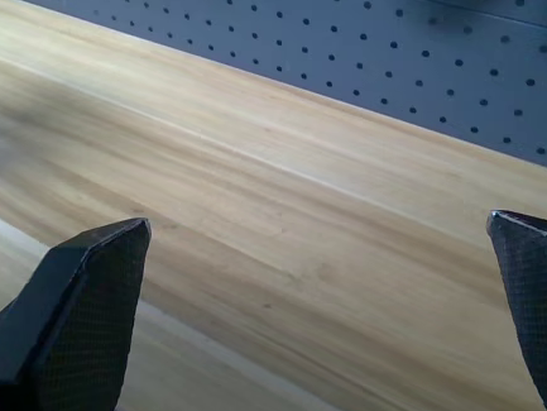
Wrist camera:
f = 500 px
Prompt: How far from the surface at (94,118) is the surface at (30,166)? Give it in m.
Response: 0.068

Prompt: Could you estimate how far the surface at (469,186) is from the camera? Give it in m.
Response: 0.341

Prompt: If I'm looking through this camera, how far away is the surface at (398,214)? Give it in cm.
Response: 32.4

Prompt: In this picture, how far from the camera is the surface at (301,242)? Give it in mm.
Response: 309

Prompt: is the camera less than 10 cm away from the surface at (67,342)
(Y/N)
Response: Y

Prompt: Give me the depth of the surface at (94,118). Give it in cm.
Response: 40.4

